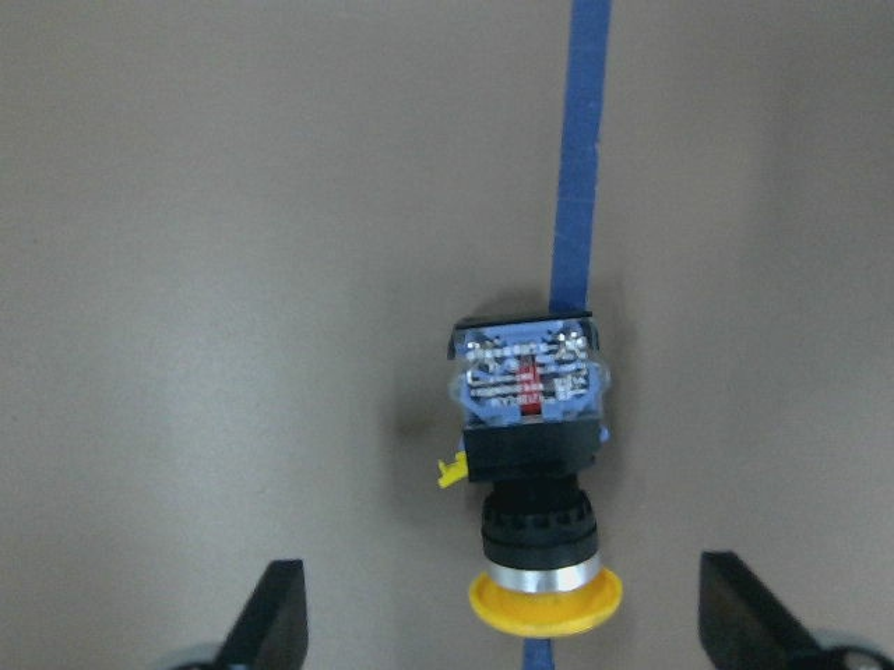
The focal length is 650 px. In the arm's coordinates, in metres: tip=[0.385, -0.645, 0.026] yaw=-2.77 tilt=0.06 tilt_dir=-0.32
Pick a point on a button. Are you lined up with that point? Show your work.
Button: at (532, 461)
Spot straight below the gripper: (498, 569)
Gap right in the image: about 0.009 m
Gap up in the image: about 0.028 m
Image right, in the arm's axes = (cos(yaw), sin(yaw)) = (cos(-2.77), sin(-2.77)) = (-0.932, -0.363)
Image up, in the arm's axes = (-sin(yaw), cos(yaw)) = (0.363, -0.932)
Move = gap right * image right + gap up * image up = 0.009 * (-0.932, -0.363) + 0.028 * (0.363, -0.932) = (0.002, -0.029) m
Goal = tip + move = (0.385, -0.645) + (0.002, -0.029) = (0.387, -0.674) m
Length of the move = sqrt(0.002^2 + (-0.029)^2) = 0.029 m
Lined up (within 0.02 m)? 0.029 >= 0.02, so no
